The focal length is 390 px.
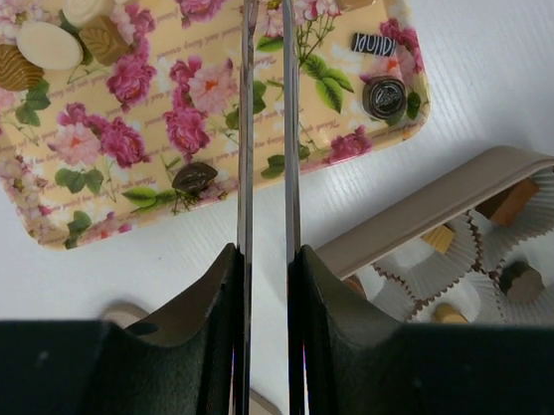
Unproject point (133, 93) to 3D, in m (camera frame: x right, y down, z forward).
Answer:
(-0.097, -0.077, 0.263)

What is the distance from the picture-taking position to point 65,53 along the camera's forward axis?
0.244 m

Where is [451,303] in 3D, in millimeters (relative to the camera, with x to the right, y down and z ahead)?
(130, 71, 290)

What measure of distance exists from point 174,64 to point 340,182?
13.7cm

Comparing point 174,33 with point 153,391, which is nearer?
point 153,391

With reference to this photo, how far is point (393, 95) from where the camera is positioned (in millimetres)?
242

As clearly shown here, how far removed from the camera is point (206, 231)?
0.958 ft

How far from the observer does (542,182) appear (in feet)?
0.798

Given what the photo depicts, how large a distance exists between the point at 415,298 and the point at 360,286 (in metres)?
0.038

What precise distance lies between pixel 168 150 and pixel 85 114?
63mm

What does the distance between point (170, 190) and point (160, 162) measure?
0.070ft

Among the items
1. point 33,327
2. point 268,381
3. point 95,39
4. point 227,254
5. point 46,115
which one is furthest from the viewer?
point 268,381

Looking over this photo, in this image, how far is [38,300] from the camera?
0.318 metres

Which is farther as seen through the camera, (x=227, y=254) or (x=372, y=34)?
(x=372, y=34)

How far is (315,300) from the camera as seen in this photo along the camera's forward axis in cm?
9.1

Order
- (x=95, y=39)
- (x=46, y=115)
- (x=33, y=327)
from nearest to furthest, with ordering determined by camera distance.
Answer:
(x=33, y=327) < (x=95, y=39) < (x=46, y=115)

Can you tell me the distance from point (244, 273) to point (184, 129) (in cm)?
17.8

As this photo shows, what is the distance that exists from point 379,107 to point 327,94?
0.035m

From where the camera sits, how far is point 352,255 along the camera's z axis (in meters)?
0.247

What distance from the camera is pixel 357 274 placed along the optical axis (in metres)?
0.287

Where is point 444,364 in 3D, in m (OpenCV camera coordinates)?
(0.014, 0.013, 0.032)

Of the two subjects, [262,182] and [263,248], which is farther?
[263,248]

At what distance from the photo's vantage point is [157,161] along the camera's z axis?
0.907ft
